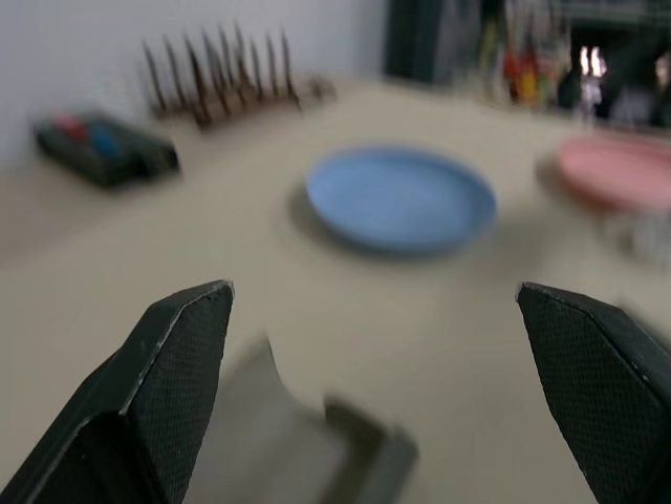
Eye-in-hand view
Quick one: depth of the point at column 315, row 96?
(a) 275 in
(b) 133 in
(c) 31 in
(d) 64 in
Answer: c
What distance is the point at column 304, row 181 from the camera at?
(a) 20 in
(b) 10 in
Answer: a
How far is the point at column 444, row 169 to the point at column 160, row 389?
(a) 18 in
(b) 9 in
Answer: a
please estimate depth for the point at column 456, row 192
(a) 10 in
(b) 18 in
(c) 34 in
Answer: b
